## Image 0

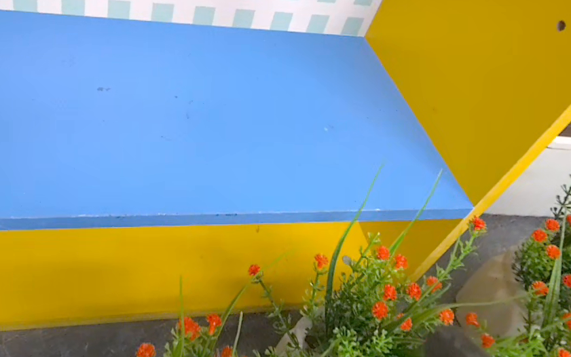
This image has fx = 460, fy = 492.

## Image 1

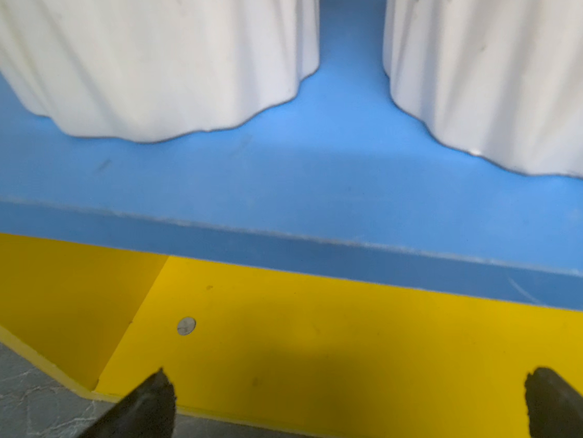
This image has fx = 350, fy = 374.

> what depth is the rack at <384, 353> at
18.5 cm
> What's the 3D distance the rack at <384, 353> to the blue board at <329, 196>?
13.5 cm
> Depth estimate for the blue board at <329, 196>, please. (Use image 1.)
7.8 cm
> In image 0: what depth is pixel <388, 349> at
27.2 cm
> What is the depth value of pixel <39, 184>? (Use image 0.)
25.9 cm
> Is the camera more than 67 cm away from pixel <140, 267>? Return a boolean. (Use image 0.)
false
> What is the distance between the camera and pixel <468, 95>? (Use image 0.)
37.3 cm
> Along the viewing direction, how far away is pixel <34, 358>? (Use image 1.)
16.5 cm
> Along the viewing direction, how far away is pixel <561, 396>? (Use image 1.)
7.0 cm
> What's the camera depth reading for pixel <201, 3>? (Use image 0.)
59.8 cm
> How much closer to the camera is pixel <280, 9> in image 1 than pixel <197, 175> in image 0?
22.0 cm
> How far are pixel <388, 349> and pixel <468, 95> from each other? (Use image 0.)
19.4 cm
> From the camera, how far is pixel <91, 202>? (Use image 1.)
8.3 cm
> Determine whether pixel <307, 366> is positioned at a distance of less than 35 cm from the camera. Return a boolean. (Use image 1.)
true
